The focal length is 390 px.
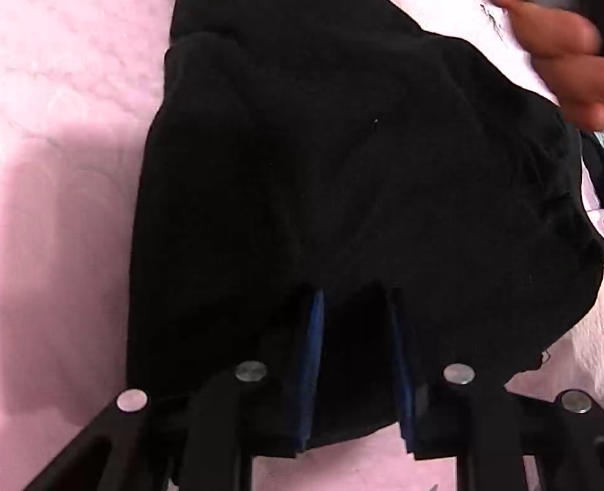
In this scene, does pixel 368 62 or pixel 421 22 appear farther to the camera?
pixel 421 22

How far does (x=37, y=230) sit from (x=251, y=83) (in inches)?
3.48

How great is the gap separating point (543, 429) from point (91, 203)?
134 mm

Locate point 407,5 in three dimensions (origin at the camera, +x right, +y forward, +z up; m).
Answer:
(0.079, 0.255, 0.187)

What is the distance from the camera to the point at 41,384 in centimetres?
8.9

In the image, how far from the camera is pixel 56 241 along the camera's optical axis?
4.03 inches

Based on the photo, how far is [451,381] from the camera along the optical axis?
7.5 centimetres

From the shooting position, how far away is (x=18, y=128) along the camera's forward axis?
0.10 m

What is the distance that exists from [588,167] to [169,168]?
532 mm

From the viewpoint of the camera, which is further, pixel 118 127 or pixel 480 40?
pixel 480 40

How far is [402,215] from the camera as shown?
14.9cm

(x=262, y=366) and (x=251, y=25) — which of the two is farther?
(x=251, y=25)

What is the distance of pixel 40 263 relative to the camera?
9.8 cm

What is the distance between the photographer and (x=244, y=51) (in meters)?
0.13

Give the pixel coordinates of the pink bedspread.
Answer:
(3, 52)

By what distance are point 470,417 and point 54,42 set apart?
0.17m

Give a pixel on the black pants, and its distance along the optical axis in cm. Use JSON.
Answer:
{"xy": [351, 153], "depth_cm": 14.1}

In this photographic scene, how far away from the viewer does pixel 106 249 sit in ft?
0.36

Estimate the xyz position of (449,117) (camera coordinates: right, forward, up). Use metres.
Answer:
(0.066, 0.160, 0.057)
